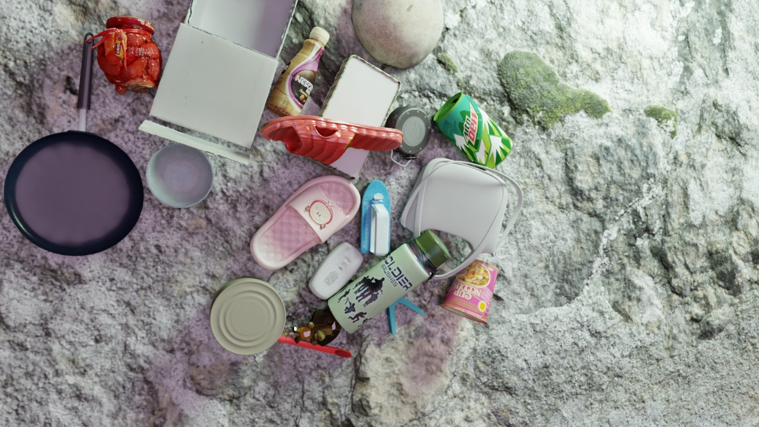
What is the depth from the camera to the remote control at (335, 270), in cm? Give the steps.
Opposite edges: (355, 247), (314, 295)
Real size parallel to the image plane: about 11.6 cm
Size in pixels = sqrt((355 - 314)^2 + (295 - 247)^2) = 63 px
Focal length: about 540 px
Distance from the camera = focal length * real size / size in pixels = 540 * 11.6 / 63 = 99.4 cm
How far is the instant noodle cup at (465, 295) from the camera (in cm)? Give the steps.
Opposite edges: (485, 261), (462, 316)
Real size parallel to the image plane: about 11.5 cm
Size in pixels = sqrt((485 - 462)^2 + (316 - 261)^2) = 60 px
Distance from the camera = focal length * real size / size in pixels = 540 * 11.5 / 60 = 103.5 cm
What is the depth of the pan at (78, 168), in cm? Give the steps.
Opposite edges: (84, 35), (142, 209)
Real size parallel to the image plane: about 29.2 cm
Size in pixels = sqrt((142 - 84)^2 + (209 - 35)^2) = 183 px
Distance from the camera = focal length * real size / size in pixels = 540 * 29.2 / 183 = 86.2 cm
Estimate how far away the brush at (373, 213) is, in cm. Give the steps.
Opposite edges: (377, 180), (375, 255)
Real size parallel to the image plane: about 13.9 cm
Size in pixels = sqrt((377 - 375)^2 + (255 - 180)^2) = 75 px
Distance from the camera = focal length * real size / size in pixels = 540 * 13.9 / 75 = 100.1 cm
